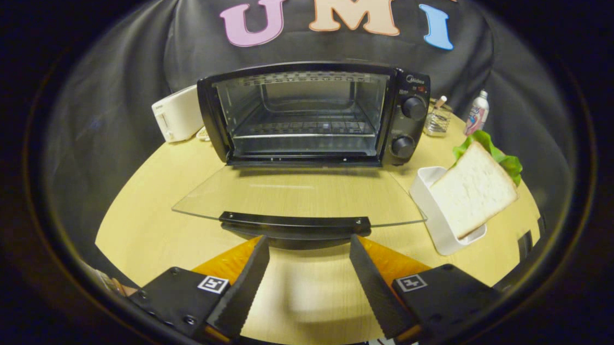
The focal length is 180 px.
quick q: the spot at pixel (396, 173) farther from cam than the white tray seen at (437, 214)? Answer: Yes.
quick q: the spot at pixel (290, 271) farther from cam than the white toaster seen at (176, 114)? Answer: No.
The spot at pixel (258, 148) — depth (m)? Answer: Seen from the camera, the spot at pixel (258, 148) lies at a depth of 0.305 m.
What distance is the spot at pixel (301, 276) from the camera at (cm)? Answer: The z-distance from the camera to the spot at pixel (301, 276) is 16.4 cm.
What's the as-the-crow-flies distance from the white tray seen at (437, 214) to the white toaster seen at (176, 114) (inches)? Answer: The white tray seen at (437, 214) and the white toaster seen at (176, 114) are 24.9 in apart.
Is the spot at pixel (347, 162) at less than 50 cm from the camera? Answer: Yes.
